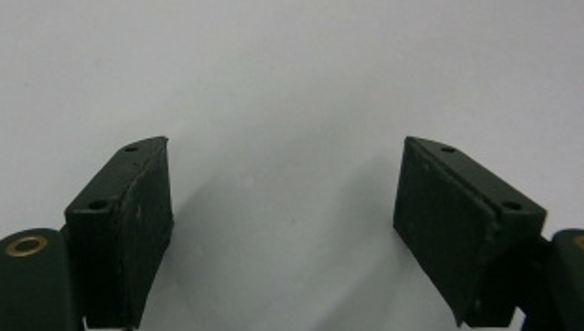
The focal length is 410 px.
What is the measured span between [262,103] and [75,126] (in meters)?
0.06

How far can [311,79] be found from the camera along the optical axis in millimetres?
138

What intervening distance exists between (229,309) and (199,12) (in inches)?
4.10

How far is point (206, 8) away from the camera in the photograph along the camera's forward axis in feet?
0.48

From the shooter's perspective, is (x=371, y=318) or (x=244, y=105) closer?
(x=371, y=318)

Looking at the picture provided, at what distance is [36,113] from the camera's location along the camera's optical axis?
0.413 feet

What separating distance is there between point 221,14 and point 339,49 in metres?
0.04

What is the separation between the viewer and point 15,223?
0.11 metres

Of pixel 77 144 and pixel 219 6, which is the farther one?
pixel 219 6

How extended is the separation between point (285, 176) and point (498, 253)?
0.207ft

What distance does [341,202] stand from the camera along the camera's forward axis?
0.396 feet

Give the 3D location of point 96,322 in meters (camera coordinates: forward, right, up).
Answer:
(0.071, -0.036, -0.029)

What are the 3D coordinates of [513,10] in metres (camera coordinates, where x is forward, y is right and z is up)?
(0.157, 0.080, 0.057)

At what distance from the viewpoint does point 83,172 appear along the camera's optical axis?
0.12 meters

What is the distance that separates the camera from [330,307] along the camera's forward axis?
10.8cm

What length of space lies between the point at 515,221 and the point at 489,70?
0.293 feet

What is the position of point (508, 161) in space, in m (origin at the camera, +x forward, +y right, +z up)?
(0.130, 0.065, 0.001)

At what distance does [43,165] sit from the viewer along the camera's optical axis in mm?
119

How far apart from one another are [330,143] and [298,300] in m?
0.05

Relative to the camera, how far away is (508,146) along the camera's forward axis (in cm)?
13.2

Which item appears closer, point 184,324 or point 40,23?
point 184,324
